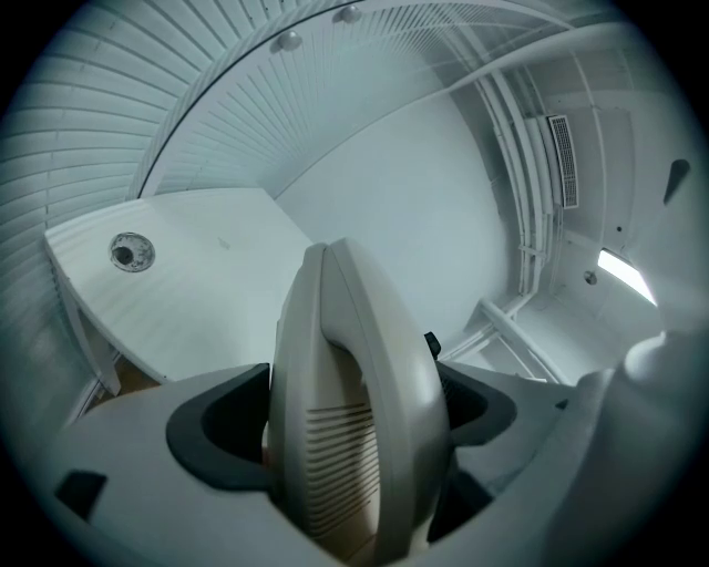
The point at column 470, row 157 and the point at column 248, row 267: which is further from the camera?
the point at column 470, row 157
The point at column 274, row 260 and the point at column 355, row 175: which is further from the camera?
the point at column 355, row 175
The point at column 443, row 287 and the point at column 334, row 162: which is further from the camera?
the point at column 443, row 287
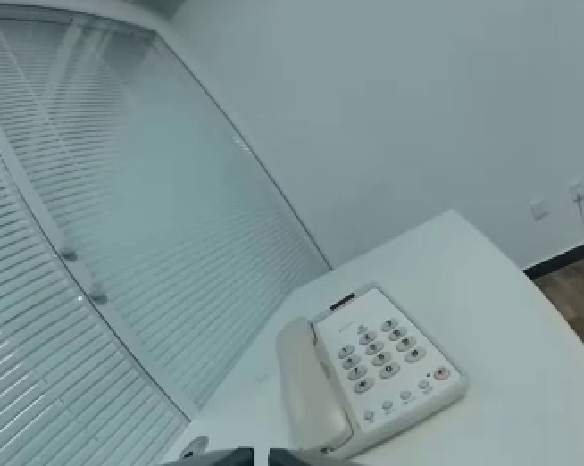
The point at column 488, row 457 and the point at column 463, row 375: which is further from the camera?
the point at column 463, row 375
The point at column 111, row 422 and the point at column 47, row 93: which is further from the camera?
the point at column 47, row 93
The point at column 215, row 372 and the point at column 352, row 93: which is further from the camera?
the point at column 352, row 93
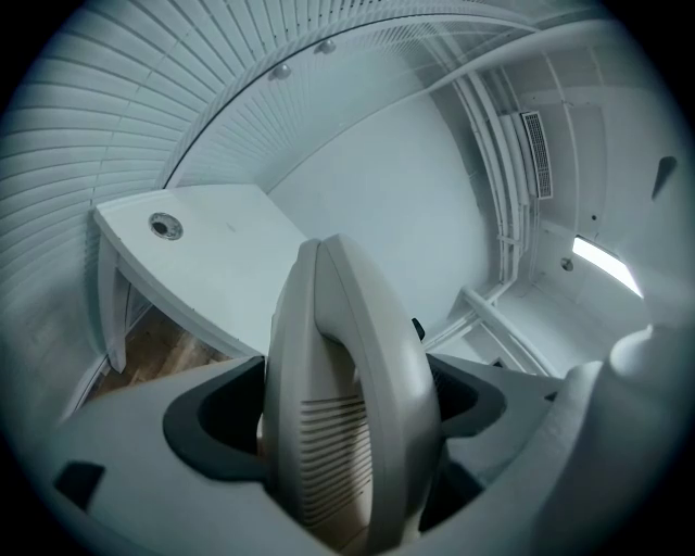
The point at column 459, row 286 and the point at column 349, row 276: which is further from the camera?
the point at column 459, row 286
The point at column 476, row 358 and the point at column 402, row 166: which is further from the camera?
the point at column 476, row 358
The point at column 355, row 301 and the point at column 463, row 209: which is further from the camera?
the point at column 463, row 209
